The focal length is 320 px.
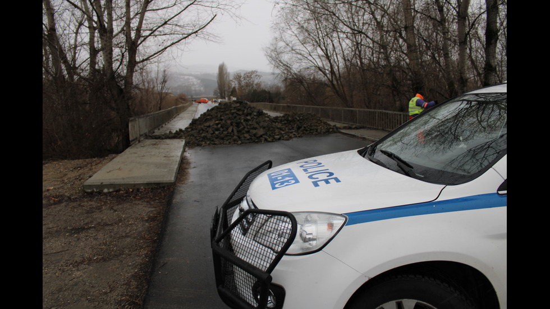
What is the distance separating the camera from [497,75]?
976cm

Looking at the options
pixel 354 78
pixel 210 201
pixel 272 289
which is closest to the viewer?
pixel 272 289

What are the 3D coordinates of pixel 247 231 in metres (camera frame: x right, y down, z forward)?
(-0.19, 0.52, 2.21)

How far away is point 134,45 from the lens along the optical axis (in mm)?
13328

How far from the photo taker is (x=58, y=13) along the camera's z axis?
10898 mm

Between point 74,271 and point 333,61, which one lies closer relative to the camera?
point 74,271

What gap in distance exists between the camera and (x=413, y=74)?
490 inches

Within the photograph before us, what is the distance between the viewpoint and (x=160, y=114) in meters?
20.4

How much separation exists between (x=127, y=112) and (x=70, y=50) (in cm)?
287

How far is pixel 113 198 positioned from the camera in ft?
19.3

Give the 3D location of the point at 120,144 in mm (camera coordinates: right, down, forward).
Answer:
(-5708, -354, 12023)

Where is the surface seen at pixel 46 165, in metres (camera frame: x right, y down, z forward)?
(-6.12, 0.30, 8.69)

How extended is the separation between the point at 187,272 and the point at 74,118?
29.8 feet

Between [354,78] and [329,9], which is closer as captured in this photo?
[329,9]

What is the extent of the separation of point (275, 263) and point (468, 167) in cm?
143

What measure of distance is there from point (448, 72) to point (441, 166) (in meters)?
10.4

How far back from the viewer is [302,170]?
109 inches

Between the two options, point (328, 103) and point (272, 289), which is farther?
point (328, 103)

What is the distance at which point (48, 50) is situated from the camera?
10.2m

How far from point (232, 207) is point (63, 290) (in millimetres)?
1794

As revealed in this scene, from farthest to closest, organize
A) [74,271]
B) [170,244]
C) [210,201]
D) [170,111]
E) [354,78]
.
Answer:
[170,111] > [354,78] > [210,201] > [170,244] > [74,271]

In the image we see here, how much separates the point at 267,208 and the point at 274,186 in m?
0.32

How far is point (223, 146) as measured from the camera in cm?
1340
